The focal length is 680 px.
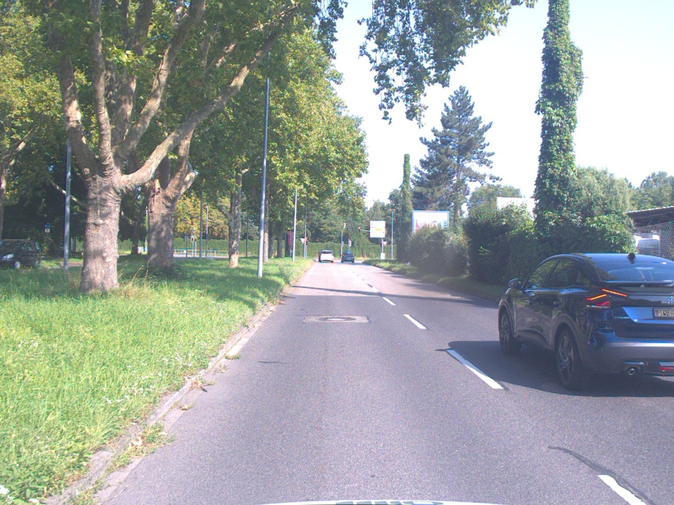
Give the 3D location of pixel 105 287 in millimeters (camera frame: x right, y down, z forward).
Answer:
(-4497, 639, 13307)

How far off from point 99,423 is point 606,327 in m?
4.88

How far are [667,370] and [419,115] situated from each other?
17189 mm

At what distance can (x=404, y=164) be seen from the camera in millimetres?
72088

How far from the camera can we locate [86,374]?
20.2 feet

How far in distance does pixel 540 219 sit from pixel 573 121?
9.02ft

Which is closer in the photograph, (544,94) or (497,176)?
(544,94)

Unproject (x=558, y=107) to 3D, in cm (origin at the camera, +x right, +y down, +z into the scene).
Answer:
(622, -387, 1894)

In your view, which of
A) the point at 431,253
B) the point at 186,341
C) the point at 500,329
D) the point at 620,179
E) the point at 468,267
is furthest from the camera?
the point at 620,179

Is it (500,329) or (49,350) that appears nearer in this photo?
(49,350)

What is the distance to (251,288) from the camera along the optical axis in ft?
61.6

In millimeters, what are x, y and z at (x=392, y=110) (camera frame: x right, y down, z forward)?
(1911, -4660, 23239)

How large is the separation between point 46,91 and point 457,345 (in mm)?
34010

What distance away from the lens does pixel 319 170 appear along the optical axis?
39.0 metres

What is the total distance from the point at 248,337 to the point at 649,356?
25.0 feet

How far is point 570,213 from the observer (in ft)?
59.1

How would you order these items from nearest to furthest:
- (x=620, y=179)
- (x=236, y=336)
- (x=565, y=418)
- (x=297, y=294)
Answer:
(x=565, y=418)
(x=236, y=336)
(x=297, y=294)
(x=620, y=179)

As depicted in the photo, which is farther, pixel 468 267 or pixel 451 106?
pixel 451 106

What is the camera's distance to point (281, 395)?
24.1 feet

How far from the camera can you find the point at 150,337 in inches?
320

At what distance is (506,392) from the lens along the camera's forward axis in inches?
295

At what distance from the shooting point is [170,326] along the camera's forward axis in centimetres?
924

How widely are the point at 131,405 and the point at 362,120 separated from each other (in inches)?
2520
